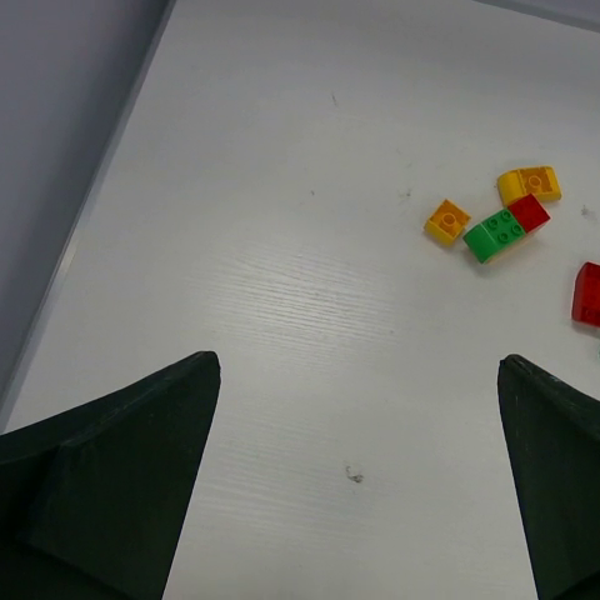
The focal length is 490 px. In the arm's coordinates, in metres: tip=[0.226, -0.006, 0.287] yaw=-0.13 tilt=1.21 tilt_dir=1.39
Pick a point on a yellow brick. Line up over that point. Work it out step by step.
Yellow brick: at (534, 180)
Going straight down, the gripper lands at: (322, 431)
Offset right in the picture: about 0.202 m
Offset up in the picture: about 0.247 m
Picture right, in the arm's axes = (cos(yaw), sin(yaw)) = (cos(-0.13), sin(-0.13)) = (0.992, -0.130)
Picture up, in the arm's axes = (-sin(yaw), cos(yaw)) = (0.130, 0.992)
Move = offset right * picture right + offset up * picture up = 0.202 * (0.992, -0.130) + 0.247 * (0.130, 0.992) = (0.232, 0.219) m
Goal = tip + move = (0.226, -0.006) + (0.232, 0.219) = (0.458, 0.213) m
Distance to move = sqrt(0.232^2 + 0.219^2) = 0.319 m
Lined up already (within 0.02 m)? 0.319 >= 0.02, so no
